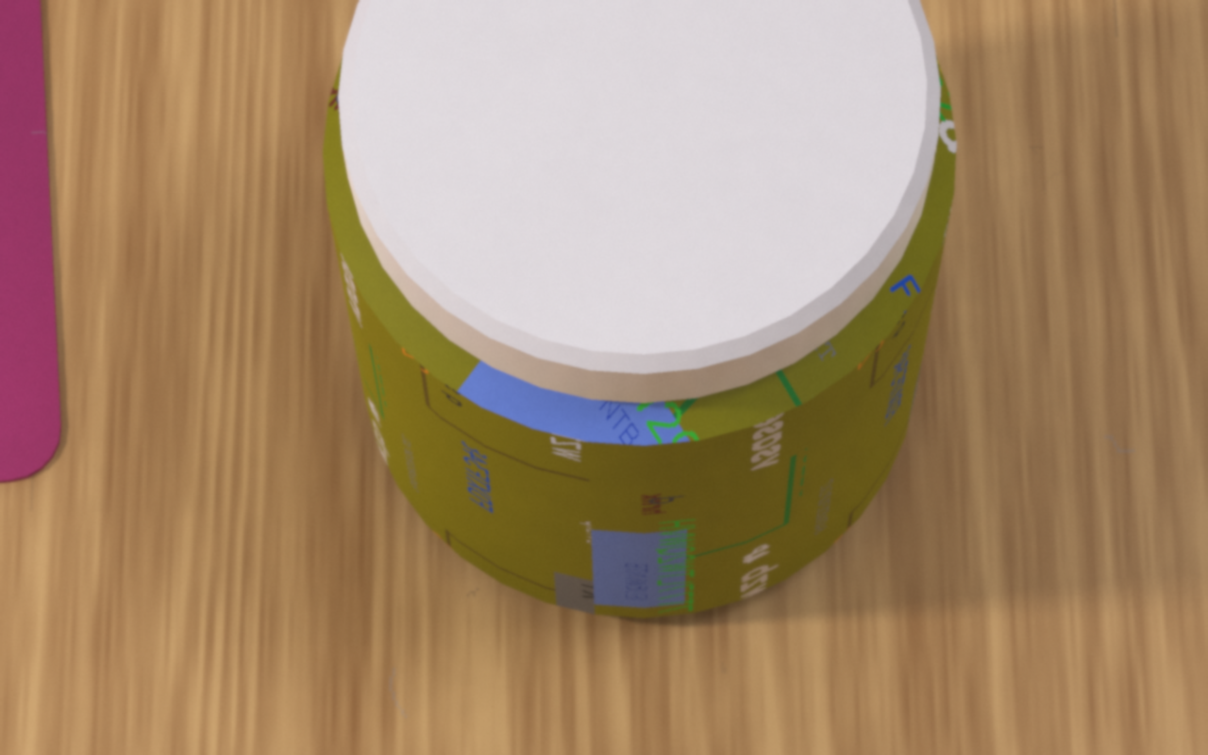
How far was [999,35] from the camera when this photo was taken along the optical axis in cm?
63.0

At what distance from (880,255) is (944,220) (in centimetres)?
2.5

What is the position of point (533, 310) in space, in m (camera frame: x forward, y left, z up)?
(0.500, 0.009, 0.009)

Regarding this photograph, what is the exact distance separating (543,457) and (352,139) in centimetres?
5.3

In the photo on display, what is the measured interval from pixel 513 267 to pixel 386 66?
3.5 centimetres

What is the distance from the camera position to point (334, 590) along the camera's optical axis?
1.958 ft

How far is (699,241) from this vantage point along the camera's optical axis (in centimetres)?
50.3

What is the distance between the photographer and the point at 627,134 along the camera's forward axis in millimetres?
509

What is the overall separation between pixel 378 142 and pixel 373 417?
0.086 m

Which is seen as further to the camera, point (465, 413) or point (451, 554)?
point (451, 554)

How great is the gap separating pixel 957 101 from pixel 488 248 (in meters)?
0.146

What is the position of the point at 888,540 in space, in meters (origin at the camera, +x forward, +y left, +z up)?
(0.599, -0.045, -0.026)

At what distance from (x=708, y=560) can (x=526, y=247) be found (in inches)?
3.18

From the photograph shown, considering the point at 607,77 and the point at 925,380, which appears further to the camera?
the point at 925,380

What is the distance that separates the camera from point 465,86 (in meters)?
0.512

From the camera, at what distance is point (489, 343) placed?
503 millimetres

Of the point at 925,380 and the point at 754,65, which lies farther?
the point at 925,380

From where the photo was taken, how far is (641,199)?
1.659 feet

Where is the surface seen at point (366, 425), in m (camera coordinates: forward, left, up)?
(0.607, 0.038, -0.008)

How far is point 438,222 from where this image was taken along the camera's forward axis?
50.5 centimetres

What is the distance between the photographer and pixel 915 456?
1.981 ft
